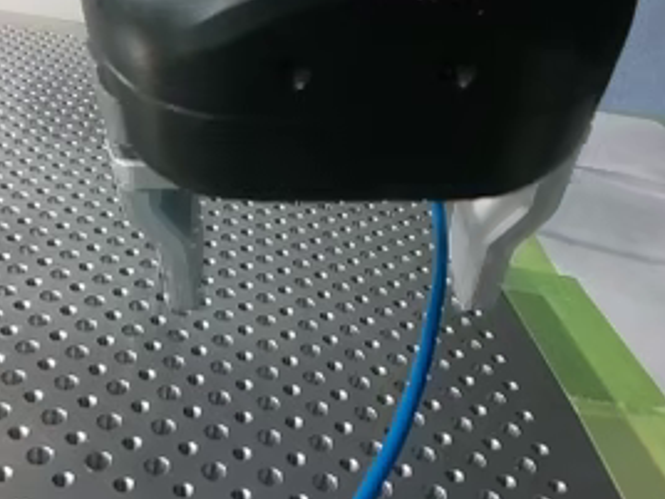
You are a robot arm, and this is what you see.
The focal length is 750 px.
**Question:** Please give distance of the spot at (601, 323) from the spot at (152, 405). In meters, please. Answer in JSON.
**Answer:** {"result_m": 0.248}

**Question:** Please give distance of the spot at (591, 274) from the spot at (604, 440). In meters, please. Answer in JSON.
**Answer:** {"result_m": 0.171}

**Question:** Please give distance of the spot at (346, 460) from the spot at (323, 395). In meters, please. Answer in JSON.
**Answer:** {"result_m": 0.036}

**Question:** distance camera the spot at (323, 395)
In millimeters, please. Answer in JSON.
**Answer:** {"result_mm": 310}

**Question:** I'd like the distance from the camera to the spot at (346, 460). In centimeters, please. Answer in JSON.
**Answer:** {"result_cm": 28.0}

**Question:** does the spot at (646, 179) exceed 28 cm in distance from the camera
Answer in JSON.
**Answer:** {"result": true}

